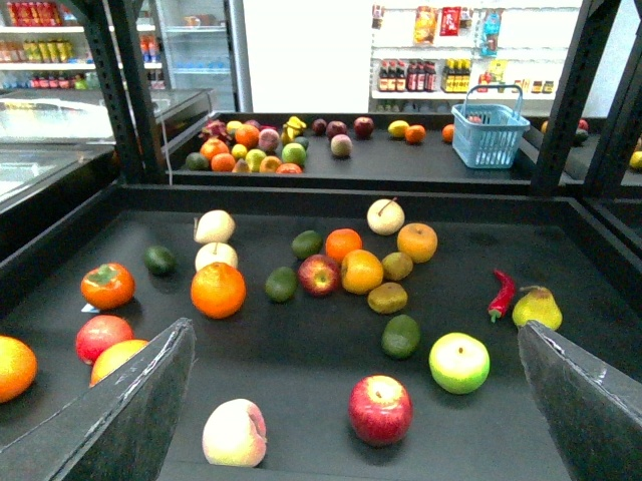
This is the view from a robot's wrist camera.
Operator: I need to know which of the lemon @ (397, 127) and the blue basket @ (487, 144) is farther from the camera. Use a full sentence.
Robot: Of the two, the lemon @ (397, 127) and the blue basket @ (487, 144), the farther is the lemon.
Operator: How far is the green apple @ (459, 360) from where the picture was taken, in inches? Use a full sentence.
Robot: Along the camera's viewing axis, the green apple @ (459, 360) is 22.0 inches out.
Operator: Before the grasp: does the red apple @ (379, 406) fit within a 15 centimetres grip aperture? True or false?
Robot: True
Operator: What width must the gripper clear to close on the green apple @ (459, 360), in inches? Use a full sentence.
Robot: To fit around the green apple @ (459, 360), the fingers should spread 3.3 inches.
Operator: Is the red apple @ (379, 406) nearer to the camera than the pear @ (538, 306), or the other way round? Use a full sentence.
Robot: From the camera's viewpoint, the closer of the pear @ (538, 306) and the red apple @ (379, 406) is the red apple.
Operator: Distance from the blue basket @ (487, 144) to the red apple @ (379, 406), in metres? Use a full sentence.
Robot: The estimated distance from the blue basket @ (487, 144) to the red apple @ (379, 406) is 1.113 metres.
